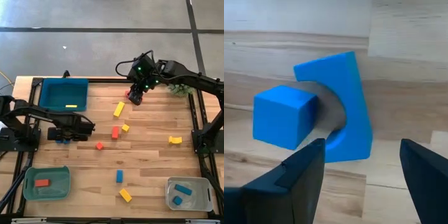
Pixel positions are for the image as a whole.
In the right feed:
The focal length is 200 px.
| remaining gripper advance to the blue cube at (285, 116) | 1.6 cm |
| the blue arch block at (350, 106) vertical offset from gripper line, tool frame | 2.1 cm up |
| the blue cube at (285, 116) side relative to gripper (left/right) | Left |
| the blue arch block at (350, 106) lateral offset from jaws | 0.9 cm left |
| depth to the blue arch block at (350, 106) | 11.1 cm |
